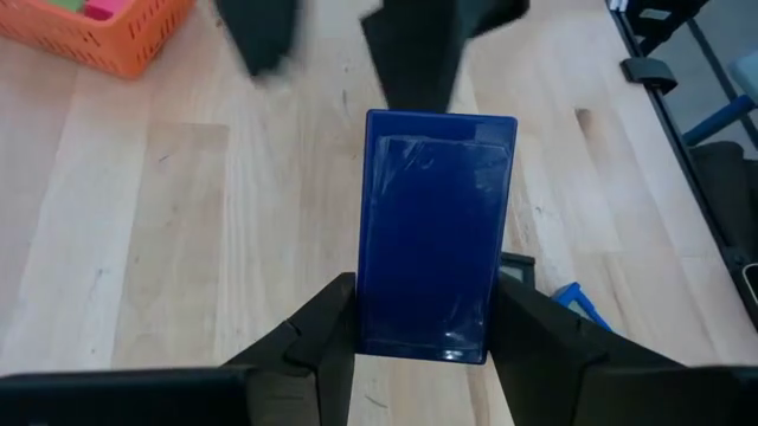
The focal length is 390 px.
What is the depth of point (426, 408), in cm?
20.9
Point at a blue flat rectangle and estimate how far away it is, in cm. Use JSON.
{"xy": [432, 237], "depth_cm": 8.7}
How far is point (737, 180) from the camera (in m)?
0.345
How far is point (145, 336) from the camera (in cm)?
19.5
